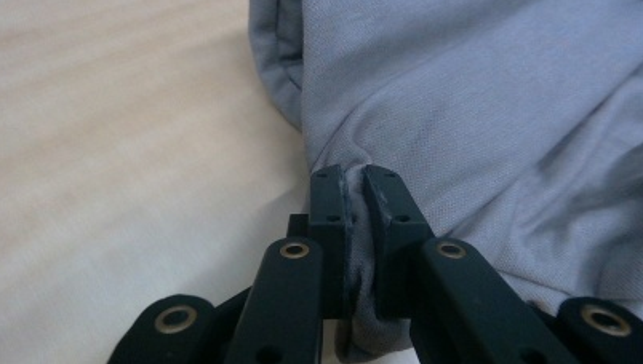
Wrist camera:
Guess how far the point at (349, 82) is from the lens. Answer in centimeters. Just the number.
10.3
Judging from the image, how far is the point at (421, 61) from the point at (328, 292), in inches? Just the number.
3.1
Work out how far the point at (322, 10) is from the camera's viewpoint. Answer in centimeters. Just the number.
9.7
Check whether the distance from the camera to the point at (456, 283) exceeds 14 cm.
no
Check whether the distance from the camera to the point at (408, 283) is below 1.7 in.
no
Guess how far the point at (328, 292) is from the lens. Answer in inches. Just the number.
3.0
